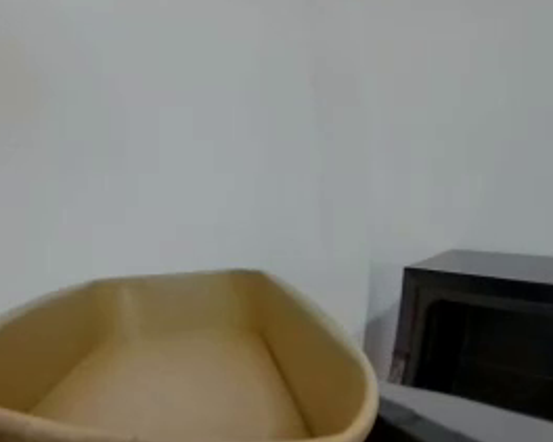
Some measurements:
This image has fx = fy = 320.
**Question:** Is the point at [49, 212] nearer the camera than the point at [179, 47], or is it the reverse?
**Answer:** The point at [49, 212].

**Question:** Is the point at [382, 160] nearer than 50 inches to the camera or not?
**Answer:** Yes.

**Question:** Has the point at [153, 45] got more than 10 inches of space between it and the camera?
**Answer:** Yes.

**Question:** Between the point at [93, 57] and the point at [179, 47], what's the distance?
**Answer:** Approx. 7.2 inches.

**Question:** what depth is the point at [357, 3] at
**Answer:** Approx. 31.9 inches.

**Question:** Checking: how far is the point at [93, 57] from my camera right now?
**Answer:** Approx. 16.7 inches.

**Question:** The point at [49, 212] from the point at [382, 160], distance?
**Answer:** Approx. 28.9 inches.

